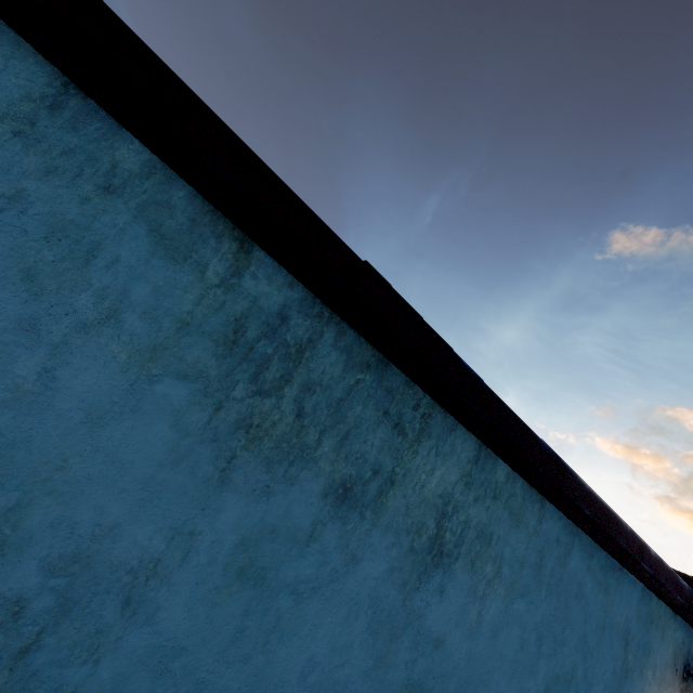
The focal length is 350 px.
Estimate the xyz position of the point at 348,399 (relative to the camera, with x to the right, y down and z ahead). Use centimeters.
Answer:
(1, 26, 168)

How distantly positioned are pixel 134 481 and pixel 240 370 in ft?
1.77

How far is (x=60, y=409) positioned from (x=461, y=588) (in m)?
2.18

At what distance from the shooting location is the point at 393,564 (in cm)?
178

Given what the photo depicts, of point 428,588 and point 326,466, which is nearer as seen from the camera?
point 326,466

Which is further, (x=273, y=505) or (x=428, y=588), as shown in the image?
(x=428, y=588)

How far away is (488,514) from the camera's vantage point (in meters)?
2.13

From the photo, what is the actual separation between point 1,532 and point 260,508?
32.1 inches

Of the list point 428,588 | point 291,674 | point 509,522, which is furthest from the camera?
point 509,522

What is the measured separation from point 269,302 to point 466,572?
1898 mm

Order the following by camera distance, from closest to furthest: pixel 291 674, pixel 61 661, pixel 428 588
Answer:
1. pixel 61 661
2. pixel 291 674
3. pixel 428 588

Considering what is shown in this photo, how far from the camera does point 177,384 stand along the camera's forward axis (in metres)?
1.33

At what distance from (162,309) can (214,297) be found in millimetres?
195

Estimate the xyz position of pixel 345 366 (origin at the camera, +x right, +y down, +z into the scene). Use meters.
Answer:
(0.00, 0.10, 1.68)

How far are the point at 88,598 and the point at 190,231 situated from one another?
1.35 m

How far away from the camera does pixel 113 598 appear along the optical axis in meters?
1.21

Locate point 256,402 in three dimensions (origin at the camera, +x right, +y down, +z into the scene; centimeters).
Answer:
(-38, 24, 147)

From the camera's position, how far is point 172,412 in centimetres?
132

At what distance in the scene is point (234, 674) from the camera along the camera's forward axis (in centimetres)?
140

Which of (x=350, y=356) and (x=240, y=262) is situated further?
(x=350, y=356)

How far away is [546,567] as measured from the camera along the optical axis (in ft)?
7.81

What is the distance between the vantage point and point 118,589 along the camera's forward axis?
1.22 metres

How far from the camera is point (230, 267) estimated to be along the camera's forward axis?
1.44 m
